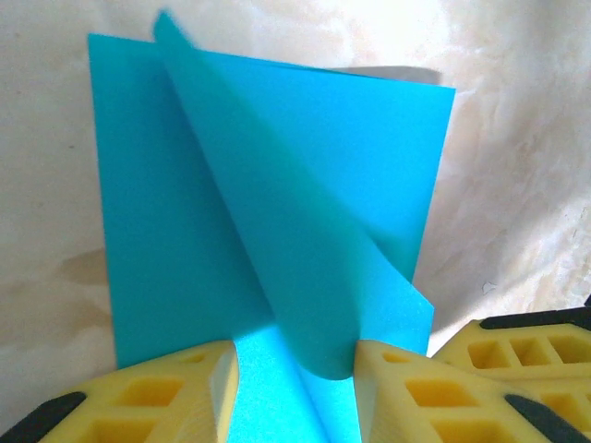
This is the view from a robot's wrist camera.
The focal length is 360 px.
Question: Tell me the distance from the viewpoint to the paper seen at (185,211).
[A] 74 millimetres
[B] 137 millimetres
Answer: [A]

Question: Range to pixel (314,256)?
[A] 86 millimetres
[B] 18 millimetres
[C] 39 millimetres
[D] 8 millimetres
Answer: [A]

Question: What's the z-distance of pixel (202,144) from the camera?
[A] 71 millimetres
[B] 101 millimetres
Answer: [A]

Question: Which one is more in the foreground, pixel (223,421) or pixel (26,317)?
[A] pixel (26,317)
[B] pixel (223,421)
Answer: [A]

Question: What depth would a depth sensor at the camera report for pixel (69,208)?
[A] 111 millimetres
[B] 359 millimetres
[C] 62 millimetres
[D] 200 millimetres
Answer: [C]

